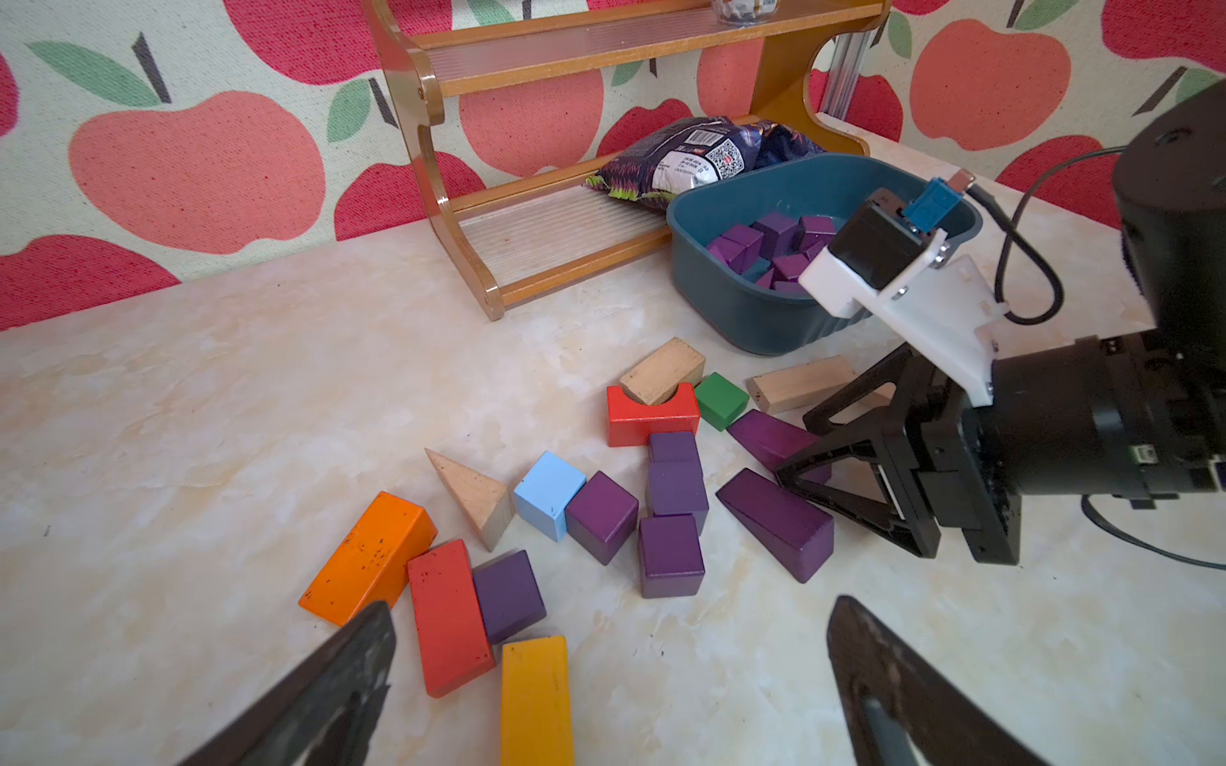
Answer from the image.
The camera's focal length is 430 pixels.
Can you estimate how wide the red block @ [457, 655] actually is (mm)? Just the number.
30
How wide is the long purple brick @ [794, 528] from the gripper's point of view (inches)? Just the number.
1.3
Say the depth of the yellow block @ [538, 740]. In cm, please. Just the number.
17.7
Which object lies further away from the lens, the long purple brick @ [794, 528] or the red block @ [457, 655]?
long purple brick
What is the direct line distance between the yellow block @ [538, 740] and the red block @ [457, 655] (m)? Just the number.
0.050
